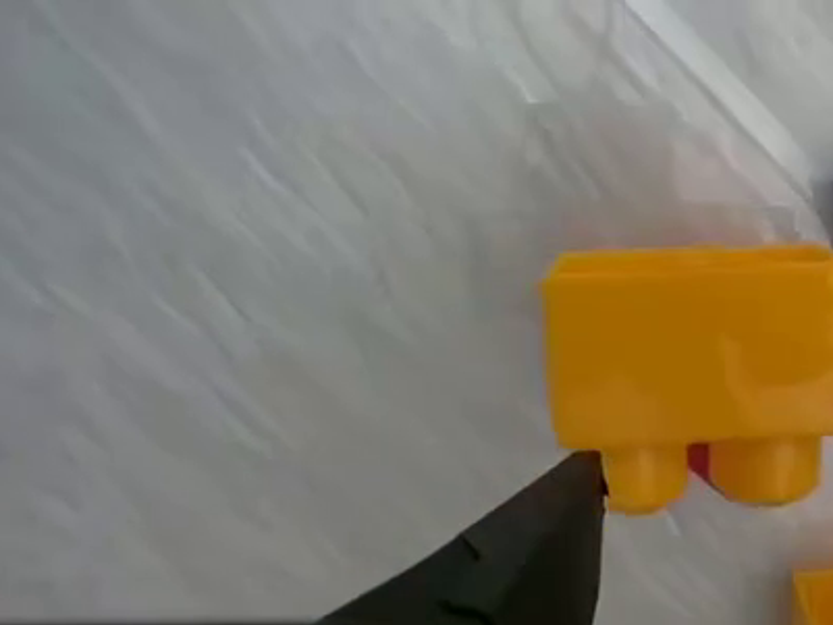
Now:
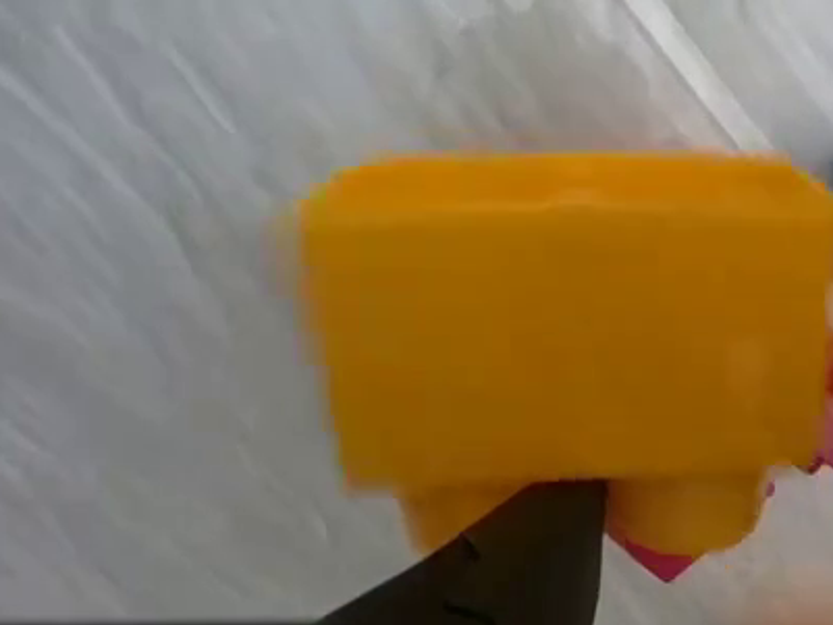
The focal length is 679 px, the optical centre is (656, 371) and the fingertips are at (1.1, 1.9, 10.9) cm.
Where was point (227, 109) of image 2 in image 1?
[404, 186]
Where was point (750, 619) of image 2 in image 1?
[806, 546]
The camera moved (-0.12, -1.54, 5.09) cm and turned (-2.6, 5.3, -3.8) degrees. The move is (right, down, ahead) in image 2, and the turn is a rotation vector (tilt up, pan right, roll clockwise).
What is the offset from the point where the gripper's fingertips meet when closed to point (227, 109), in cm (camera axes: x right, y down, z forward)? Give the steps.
Match in image 1: (404, 186)
Lens distortion: small
Corrected for the turn = (404, 186) rotated by (2.6, -5.3, 3.8) degrees = (340, 125)
Shift in x = 340 - 227 = 113 px
Pixels from centre = 340 - 656 = -316 px
Depth = (focal length * move right - pixels from centre * move ahead) / shift = (679 * (-0.12) - (-316) * 5.09) / 113 = (-81.48 - (-1608.44)) / 113 = 1526.96 / 113 = 13.5 cm
Right of the camera = (x - centre x) * depth / focal length = (227 - 656) * 13.5 / 679 = -8.5 cm
Down from the camera = (y - centre y) * depth / focal length = (109 - 371) * 13.5 / 679 = -5.2 cm
From the fingertips = (right, down, depth) - fingertips = (-8.5, -5.2, 13.5) - (1.1, 1.9, 10.9) = (-9.6, -7.1, 2.6) cm
Between the fingers? no
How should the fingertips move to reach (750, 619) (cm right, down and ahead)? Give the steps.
Match in image 1: (806, 546)
Lens distortion: small
Corrected for the turn = (806, 546) rotated by (2.6, -5.3, 3.8) degrees = (730, 518)
Shift in y = 518 - 619 = -101 px
Pixels from centre = 518 - 371 = 147 px
Depth = (focal length * move down - pixels from centre * move ahead) / shift = (679 * (-1.54) - 147 * 5.09) / (-101) = (-1045.66 - 748.23) / (-101) = -1793.89 / (-101) = 17.8 cm
Right of the camera = (x - centre x) * depth / focal length = (750 - 656) * 17.8 / 679 = 2.5 cm
Down from the camera = (y - centre y) * depth / focal length = (619 - 371) * 17.8 / 679 = 6.5 cm
From the fingertips = (right, down, depth) - fingertips = (2.5, 6.5, 17.8) - (1.1, 1.9, 10.9) = (1.4, 4.6, 6.9) cm
Between the fingers? no
